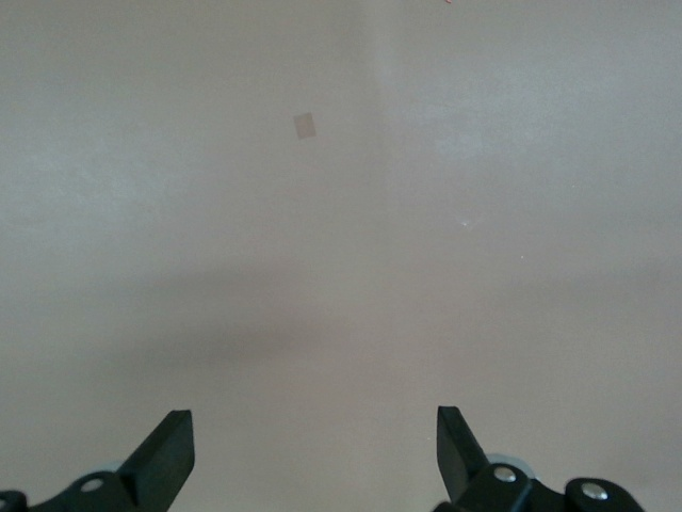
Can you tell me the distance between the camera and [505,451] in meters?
0.610

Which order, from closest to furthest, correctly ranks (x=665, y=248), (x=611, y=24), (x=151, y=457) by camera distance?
(x=151, y=457) → (x=611, y=24) → (x=665, y=248)

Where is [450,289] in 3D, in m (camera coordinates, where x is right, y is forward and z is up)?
(0.145, 0.565, -0.040)

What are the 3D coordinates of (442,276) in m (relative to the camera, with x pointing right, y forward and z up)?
(0.134, 0.562, -0.022)

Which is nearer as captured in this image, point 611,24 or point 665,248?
point 611,24

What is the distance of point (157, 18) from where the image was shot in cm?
50.2

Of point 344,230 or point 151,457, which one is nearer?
point 151,457

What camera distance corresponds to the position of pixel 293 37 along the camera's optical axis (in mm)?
506

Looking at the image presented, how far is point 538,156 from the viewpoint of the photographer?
53.2 cm

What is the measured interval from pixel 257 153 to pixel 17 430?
21.24 inches

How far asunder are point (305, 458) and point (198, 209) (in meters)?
0.392

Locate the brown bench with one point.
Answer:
(352, 268)

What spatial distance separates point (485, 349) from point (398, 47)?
41.7 centimetres

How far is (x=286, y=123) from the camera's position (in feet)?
1.723

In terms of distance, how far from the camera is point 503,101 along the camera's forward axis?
20.46 inches

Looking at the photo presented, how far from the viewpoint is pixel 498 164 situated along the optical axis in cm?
53.4

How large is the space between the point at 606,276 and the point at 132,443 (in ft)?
2.359

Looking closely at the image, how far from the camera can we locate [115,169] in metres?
0.536
